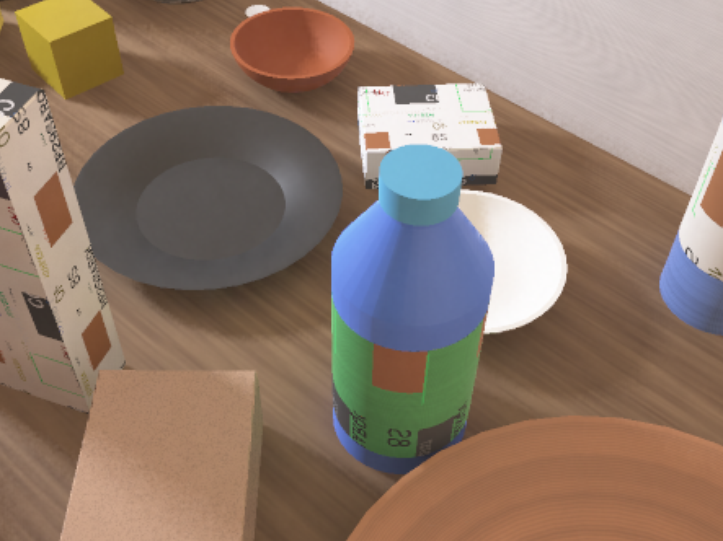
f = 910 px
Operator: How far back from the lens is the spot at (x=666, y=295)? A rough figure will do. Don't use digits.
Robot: forty-nine centimetres
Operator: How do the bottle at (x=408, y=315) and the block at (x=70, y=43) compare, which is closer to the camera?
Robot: the bottle
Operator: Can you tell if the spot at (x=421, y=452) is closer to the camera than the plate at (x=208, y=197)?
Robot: yes
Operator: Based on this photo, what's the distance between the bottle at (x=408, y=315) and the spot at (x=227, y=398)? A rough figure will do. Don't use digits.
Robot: ten centimetres
